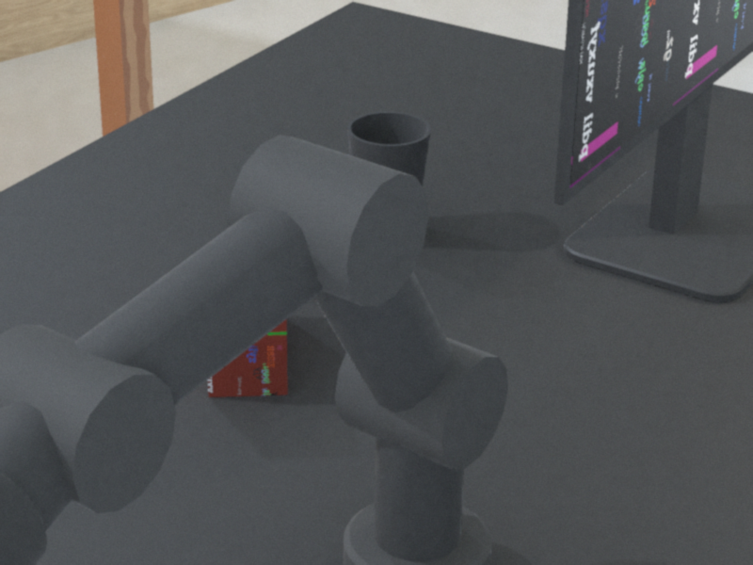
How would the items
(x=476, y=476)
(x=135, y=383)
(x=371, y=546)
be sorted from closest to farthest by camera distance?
(x=135, y=383) → (x=371, y=546) → (x=476, y=476)

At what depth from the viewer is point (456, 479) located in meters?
1.127

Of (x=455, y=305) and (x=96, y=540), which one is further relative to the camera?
(x=455, y=305)

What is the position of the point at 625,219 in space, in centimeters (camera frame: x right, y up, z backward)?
(23.1, 5.8, -163.0)

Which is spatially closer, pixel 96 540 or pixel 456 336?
pixel 96 540

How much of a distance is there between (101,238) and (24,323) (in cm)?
16.0

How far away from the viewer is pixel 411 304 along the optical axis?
1.011 m

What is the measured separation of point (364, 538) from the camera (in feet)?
3.819

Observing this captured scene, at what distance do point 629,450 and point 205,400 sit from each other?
0.330 meters

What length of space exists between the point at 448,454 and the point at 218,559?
8.29 inches

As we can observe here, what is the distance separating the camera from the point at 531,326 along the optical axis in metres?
1.478

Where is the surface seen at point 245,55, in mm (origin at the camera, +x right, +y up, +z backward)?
(-322, 557, -4297)

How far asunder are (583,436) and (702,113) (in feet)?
1.281

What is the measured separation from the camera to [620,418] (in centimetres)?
135.7

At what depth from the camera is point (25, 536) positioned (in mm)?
830

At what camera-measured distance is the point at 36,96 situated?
405.7 centimetres

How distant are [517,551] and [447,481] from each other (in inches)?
4.73

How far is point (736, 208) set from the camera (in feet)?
5.426

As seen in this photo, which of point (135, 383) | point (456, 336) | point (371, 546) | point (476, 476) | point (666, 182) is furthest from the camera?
point (666, 182)

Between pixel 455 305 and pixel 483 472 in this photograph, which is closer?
pixel 483 472

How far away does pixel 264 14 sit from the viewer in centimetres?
454.3

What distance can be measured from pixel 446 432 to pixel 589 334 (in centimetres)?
42.4

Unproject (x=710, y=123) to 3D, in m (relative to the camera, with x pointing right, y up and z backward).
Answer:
(0.352, 0.167, -1.849)
